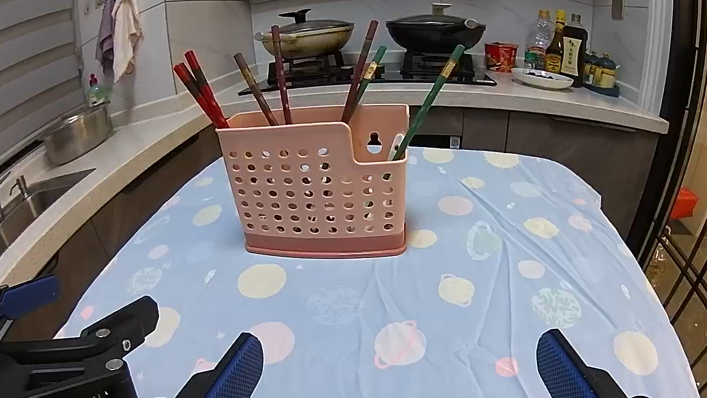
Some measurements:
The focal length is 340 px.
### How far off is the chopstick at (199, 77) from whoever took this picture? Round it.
The chopstick at (199, 77) sits about 25 cm away.

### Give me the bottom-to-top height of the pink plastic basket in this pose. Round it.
I'd say 14 cm.

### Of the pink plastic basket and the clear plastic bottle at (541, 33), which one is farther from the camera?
The clear plastic bottle, by depth.

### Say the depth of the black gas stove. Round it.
101 cm, roughly.

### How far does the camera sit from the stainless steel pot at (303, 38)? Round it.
Estimated at 87 cm.

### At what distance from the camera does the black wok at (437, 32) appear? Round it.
Its depth is about 85 cm.

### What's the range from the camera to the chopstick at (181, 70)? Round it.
Close to 23 cm.

